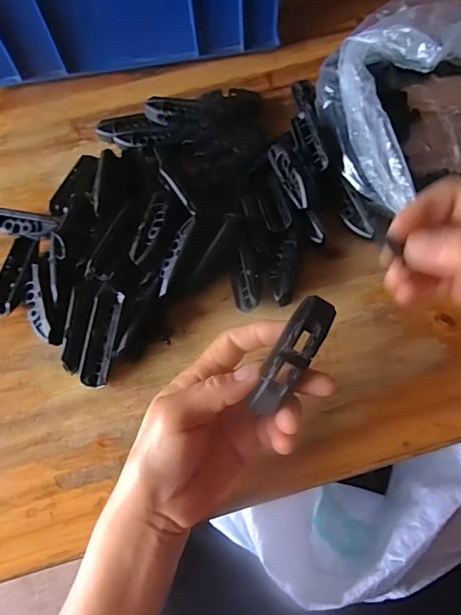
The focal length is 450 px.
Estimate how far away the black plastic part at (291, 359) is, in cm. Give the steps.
Edges: (324, 299), (257, 415)
Actual size ~ 7.4 cm
Size in pixels = sqrt((324 - 257)**2 + (415 - 299)**2) = 134 px
Distance = focal length * actual size / size in pixels = 450 * 7.4 / 134 = 24.9 cm
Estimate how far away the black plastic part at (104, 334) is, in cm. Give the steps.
Edges: (110, 285), (89, 387)
Actual size ~ 7.8 cm
Size in pixels = sqrt((110 - 89)**2 + (387 - 285)**2) = 104 px
Distance = focal length * actual size / size in pixels = 450 * 7.8 / 104 = 33.8 cm
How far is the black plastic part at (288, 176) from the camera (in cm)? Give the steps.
Edges: (272, 144), (306, 209)
Actual size ~ 6.2 cm
Size in pixels = sqrt((306 - 272)**2 + (209 - 144)**2) = 73 px
Distance = focal length * actual size / size in pixels = 450 * 6.2 / 73 = 38.2 cm
